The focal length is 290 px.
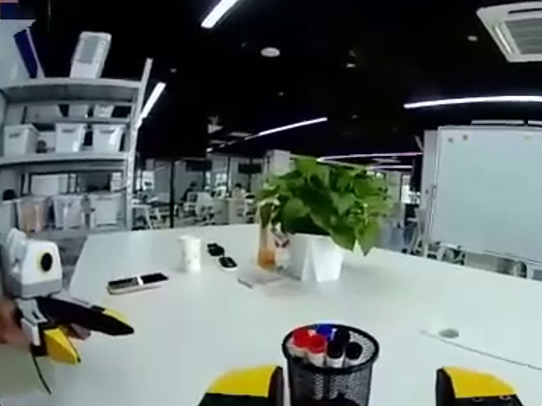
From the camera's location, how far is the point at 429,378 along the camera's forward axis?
0.958ft

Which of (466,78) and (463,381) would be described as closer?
(463,381)

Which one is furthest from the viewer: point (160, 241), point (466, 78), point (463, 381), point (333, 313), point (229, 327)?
point (466, 78)

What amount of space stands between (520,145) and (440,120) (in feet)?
13.00

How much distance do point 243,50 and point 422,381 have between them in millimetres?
3651

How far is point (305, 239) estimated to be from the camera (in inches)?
29.03

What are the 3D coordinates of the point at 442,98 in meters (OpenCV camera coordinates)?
(2.292, -1.583, 3.450)

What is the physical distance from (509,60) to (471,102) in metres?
1.64

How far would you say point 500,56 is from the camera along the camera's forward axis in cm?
203.6

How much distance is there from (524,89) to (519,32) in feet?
4.94

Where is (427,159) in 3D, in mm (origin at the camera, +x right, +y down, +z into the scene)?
(2573, -807, 4415)

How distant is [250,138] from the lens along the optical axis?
5.93 metres

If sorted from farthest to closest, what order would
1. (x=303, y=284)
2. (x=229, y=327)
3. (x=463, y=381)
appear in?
(x=303, y=284)
(x=229, y=327)
(x=463, y=381)

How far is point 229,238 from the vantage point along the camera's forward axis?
4.748 ft

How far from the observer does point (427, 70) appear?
2.87 m

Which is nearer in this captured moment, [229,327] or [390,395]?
[390,395]

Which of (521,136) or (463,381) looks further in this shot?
(521,136)

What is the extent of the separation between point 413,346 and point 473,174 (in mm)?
1052

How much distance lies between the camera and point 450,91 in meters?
3.17

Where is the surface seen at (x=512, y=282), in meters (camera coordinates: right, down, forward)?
(0.740, 0.238, 0.662)

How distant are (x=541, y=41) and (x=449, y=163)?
5.727ft

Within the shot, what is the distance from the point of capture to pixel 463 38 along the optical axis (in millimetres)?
2039

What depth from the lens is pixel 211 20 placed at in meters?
2.40
